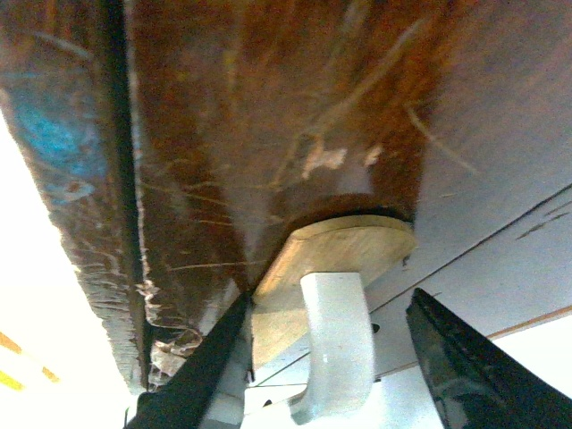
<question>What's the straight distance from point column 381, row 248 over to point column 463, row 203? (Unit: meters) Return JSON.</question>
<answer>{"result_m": 0.018}</answer>
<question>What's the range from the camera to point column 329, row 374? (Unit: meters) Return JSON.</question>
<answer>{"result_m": 0.074}</answer>
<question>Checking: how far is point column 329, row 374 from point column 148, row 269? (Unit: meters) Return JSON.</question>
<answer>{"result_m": 0.045}</answer>
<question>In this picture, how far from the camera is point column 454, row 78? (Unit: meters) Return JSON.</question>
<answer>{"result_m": 0.045}</answer>
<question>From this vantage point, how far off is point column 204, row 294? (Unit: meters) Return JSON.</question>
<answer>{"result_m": 0.093}</answer>
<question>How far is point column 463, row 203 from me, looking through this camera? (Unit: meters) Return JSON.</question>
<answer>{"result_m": 0.069}</answer>
